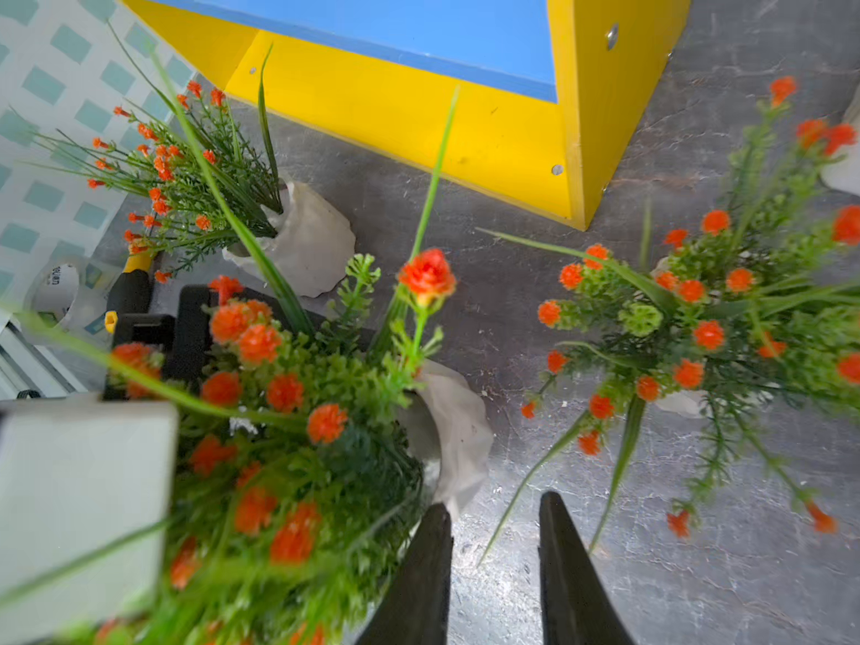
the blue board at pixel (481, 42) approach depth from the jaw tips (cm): 18.4
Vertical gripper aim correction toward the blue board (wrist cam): up
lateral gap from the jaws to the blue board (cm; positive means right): -0.5
